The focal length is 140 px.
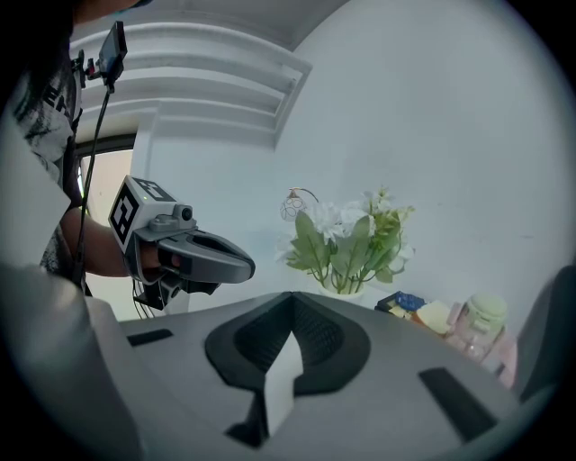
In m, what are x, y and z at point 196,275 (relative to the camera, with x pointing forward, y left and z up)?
(0.116, 0.093, -0.046)

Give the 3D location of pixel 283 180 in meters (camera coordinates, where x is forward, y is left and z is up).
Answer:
(0.953, 0.047, 0.350)

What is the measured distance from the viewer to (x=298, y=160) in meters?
0.79

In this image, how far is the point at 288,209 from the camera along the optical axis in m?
0.60

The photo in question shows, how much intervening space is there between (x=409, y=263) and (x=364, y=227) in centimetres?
39.9

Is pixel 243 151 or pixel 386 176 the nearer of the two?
pixel 386 176

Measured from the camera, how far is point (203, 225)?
2.715 feet

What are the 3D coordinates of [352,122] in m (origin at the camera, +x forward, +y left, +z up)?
(0.455, -0.258, 0.443)

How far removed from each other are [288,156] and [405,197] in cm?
76.8

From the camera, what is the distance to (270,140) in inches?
40.52

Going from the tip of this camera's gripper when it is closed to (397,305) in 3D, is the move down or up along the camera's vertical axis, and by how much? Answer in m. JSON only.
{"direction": "down", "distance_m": 0.163}

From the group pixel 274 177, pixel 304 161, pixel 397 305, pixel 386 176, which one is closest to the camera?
pixel 397 305

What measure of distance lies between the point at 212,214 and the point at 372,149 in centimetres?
96.0

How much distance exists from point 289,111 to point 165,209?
109.8 centimetres

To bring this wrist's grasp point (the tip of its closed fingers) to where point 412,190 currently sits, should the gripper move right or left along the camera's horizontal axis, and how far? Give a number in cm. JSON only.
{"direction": "right", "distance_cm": 37.8}

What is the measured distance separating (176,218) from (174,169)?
2.933ft

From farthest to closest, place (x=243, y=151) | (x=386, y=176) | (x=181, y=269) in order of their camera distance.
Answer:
1. (x=243, y=151)
2. (x=386, y=176)
3. (x=181, y=269)

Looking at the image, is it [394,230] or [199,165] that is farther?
[199,165]

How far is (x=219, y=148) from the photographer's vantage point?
82.8cm

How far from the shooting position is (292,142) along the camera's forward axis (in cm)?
82.3

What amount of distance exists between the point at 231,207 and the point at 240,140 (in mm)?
532

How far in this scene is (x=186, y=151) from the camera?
71.2cm

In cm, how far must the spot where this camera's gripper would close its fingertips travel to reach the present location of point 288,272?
48.6

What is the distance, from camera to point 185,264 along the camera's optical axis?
11.3cm

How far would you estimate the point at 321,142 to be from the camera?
0.62 m

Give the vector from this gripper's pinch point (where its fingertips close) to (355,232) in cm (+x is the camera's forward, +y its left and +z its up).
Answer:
(1.6, -6.9, 4.9)
